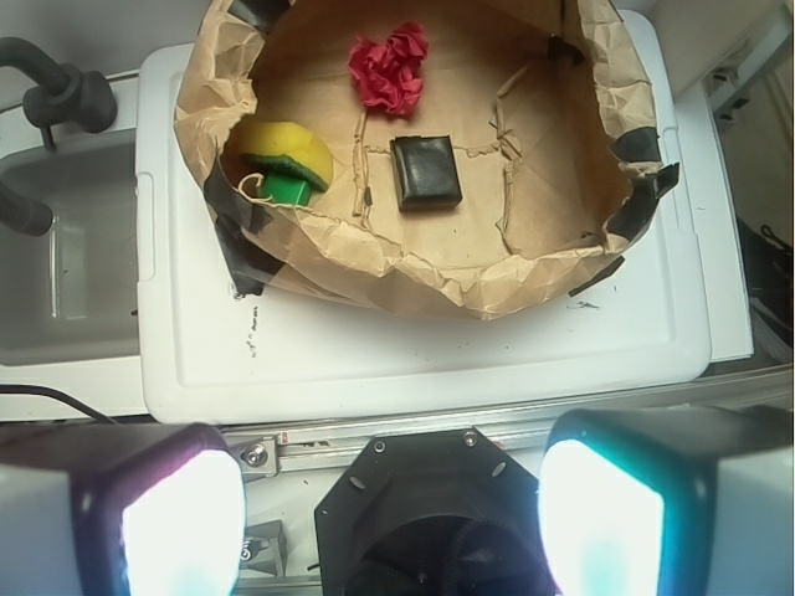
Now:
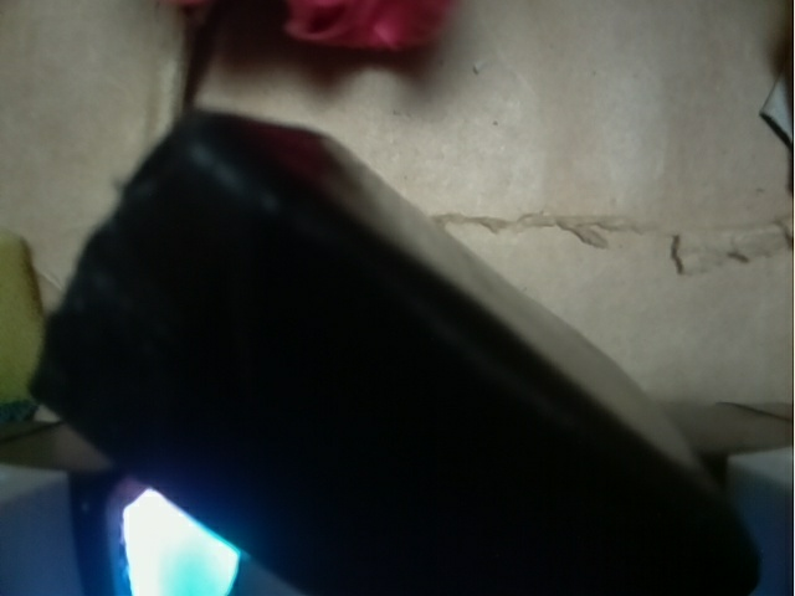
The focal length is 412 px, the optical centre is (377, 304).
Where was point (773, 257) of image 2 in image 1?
[492, 152]
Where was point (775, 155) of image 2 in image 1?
[492, 130]
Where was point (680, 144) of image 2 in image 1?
[467, 130]
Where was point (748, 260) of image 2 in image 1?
[485, 153]
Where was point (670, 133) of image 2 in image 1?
[464, 128]
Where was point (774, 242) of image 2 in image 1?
[492, 149]
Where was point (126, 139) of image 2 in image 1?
[351, 130]
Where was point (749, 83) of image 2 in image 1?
[486, 115]
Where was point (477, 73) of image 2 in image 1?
[422, 118]
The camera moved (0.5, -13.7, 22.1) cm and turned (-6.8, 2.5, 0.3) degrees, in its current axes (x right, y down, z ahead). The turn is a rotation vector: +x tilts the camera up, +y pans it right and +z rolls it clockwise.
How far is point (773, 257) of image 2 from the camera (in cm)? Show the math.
Same point in image 1: (492, 152)
Lens distortion: too large to triangulate
Depth by eye ≈ 6.1 cm
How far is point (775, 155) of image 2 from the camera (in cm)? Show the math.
Same point in image 1: (492, 130)
Lens distortion: too large to triangulate
Depth by eye ≈ 6.0 cm
